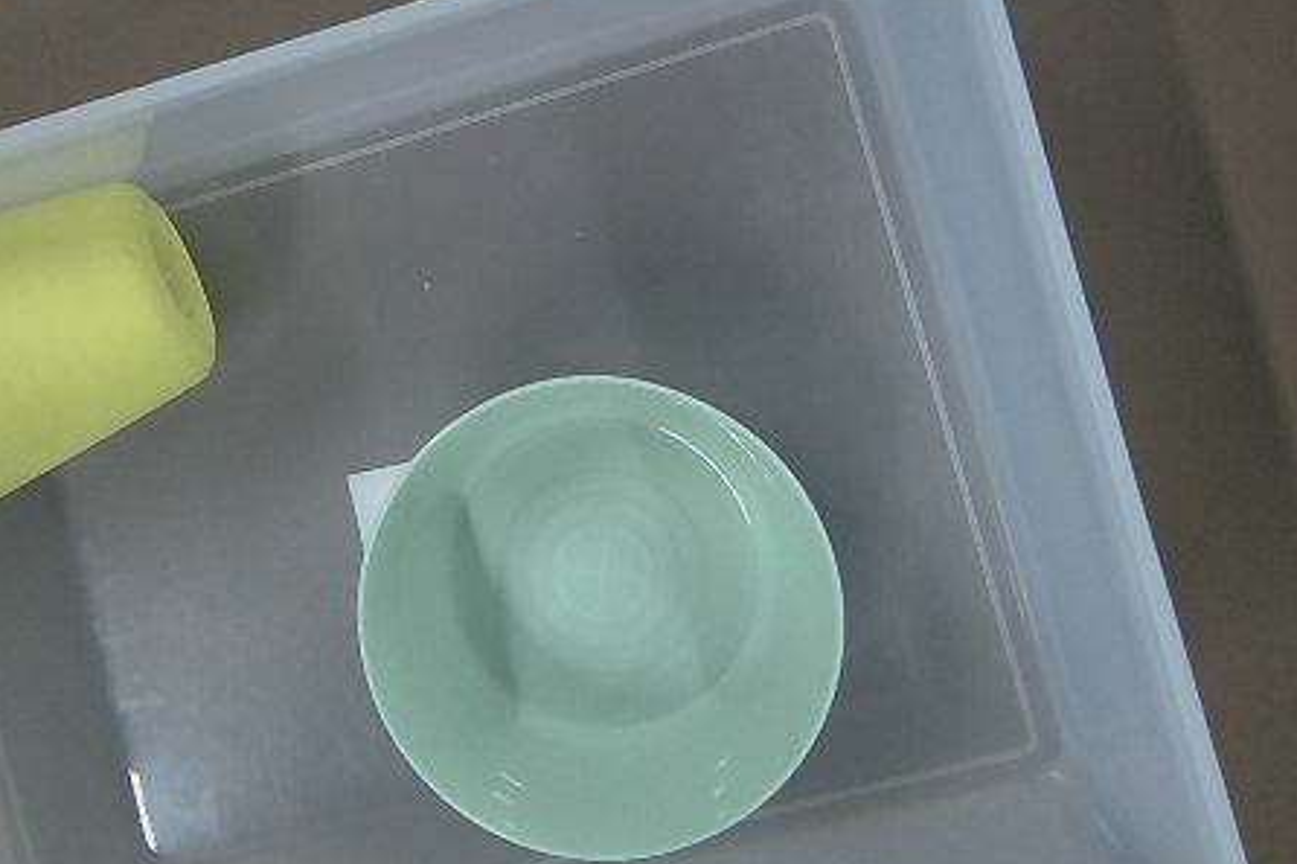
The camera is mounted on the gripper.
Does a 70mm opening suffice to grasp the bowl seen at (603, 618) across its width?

no

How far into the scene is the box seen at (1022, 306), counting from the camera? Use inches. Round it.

12in

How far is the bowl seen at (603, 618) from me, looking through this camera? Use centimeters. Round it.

38cm

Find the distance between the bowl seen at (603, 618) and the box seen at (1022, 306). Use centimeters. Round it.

15cm

